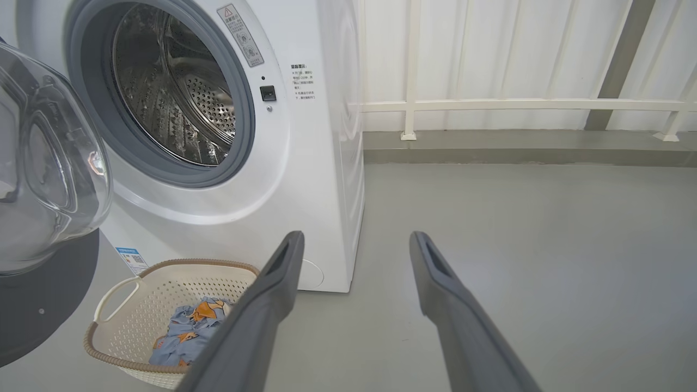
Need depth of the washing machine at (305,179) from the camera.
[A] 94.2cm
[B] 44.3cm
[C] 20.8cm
B
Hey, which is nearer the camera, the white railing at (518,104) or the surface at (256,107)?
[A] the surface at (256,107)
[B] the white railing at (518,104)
A
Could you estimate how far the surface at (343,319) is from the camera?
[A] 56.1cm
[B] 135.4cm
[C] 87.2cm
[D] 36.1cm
A
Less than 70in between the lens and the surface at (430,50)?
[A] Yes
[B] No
A
